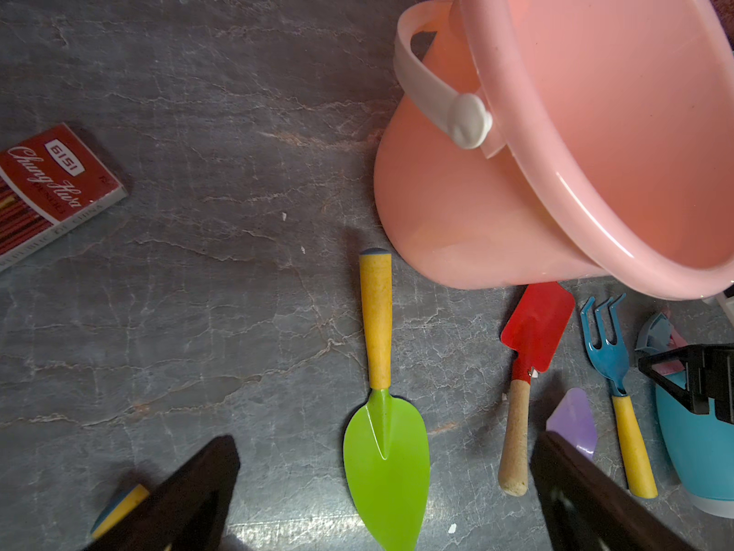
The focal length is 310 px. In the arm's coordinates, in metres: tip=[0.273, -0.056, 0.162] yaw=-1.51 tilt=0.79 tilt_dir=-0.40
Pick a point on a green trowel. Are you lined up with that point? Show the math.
Green trowel: at (377, 333)
Spot straight below the gripper: (301, 389)
Error right in the image ≈ 0.051 m
Error up in the image ≈ 0.038 m
Image right, in the arm's axes = (cos(yaw), sin(yaw)) = (cos(-1.51), sin(-1.51)) = (0.061, -0.998)
Image up, in the arm's axes = (-sin(yaw), cos(yaw)) = (0.998, 0.061)
Move = error right · image right + error up · image up = 0.051 · (0.061, -0.998) + 0.038 · (0.998, 0.061) = (0.041, -0.049) m
Target = tip + move = (0.273, -0.056) + (0.041, -0.049) = (0.314, -0.105) m
Distance to move = √(0.041² + (-0.049)²) = 0.064 m
Lined up (within 0.02 m)? 0.064 ≥ 0.02, so no
